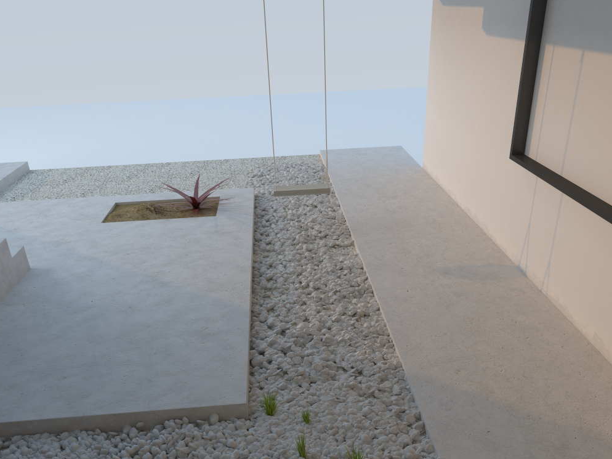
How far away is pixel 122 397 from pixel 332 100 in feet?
43.2

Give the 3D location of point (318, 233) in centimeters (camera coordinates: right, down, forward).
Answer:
(10, 3, 467)

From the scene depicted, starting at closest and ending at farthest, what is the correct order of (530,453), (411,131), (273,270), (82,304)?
(530,453)
(82,304)
(273,270)
(411,131)

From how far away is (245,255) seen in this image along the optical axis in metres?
4.10

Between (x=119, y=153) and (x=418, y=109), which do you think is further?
(x=418, y=109)

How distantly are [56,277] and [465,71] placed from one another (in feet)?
12.2

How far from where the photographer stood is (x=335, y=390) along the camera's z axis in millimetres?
2711

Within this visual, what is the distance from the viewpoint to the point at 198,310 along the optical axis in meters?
3.37

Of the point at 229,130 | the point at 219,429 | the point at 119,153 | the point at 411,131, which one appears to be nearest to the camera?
the point at 219,429

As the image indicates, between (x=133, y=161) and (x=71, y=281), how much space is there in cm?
636

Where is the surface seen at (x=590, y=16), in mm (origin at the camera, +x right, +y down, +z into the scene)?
(1471, -1091, 2915)

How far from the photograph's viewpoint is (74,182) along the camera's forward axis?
6.47 metres

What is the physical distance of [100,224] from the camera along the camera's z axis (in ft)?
15.8

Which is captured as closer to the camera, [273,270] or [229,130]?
[273,270]

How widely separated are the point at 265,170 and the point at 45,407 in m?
4.29

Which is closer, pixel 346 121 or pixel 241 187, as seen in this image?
pixel 241 187

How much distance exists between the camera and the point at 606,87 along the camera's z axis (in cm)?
279

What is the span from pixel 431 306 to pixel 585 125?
1.33 metres

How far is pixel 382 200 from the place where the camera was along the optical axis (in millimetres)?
5313

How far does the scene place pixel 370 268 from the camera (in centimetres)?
396

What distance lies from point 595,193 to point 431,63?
326 centimetres

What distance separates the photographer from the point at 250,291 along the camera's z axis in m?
3.57

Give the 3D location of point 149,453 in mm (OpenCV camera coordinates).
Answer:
(-704, 1005, 2371)
